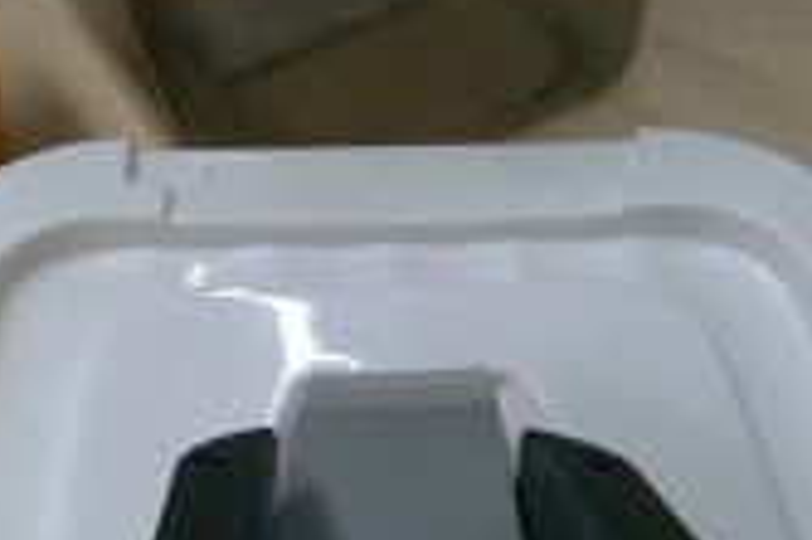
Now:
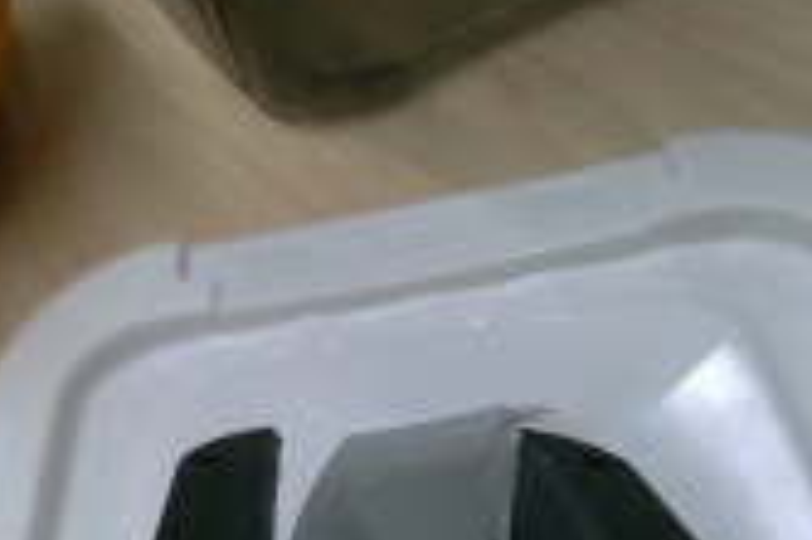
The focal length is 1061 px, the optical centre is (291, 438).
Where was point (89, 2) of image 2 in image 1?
[59, 87]
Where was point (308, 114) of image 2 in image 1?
hidden
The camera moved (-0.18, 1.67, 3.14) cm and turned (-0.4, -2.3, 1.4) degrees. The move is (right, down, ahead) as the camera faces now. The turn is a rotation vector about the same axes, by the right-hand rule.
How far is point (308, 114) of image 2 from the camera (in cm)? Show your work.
In image 1: hidden, so can't triangulate
Depth: about 23.5 cm
